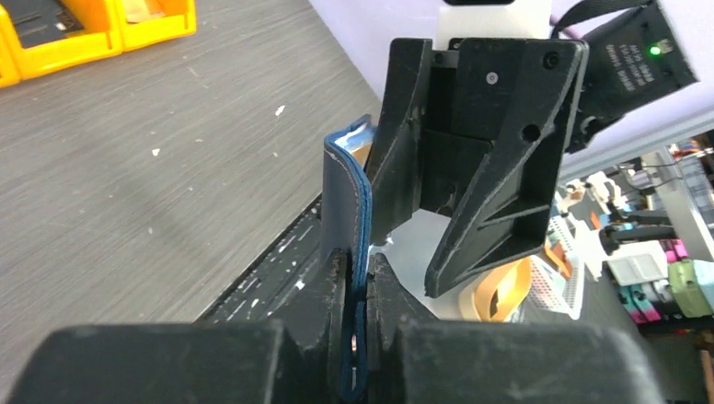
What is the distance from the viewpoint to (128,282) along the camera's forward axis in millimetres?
438

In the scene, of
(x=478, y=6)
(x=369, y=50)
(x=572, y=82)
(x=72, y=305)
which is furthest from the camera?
(x=369, y=50)

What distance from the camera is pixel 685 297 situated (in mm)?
4014

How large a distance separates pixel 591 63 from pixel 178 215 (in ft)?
1.521

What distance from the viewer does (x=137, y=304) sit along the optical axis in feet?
1.434

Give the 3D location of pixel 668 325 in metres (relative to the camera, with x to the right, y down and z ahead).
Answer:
(3.360, 1.330, 4.195)

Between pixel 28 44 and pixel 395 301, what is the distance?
53.7cm

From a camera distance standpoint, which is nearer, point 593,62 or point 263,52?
point 593,62

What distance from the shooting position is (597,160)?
0.784m

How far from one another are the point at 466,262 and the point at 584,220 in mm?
1443

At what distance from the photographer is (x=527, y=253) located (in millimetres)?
197

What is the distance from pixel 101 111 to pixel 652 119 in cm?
88.1

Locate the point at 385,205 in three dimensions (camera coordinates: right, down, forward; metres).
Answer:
(0.015, 0.002, 0.208)

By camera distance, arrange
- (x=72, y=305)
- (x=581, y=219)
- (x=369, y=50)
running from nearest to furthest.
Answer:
(x=72, y=305) → (x=369, y=50) → (x=581, y=219)

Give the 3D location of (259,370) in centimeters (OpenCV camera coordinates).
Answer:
(-0.8, 1.3, 3.2)

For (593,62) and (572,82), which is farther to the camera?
(593,62)

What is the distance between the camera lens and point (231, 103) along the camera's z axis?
621 millimetres

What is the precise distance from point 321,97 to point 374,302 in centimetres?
72.3

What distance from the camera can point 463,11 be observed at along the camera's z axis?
0.696 feet

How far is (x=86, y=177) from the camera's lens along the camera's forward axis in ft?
1.464

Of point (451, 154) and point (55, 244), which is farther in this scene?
point (55, 244)

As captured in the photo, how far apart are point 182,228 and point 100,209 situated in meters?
0.092

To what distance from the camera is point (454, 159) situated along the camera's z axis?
0.222 m
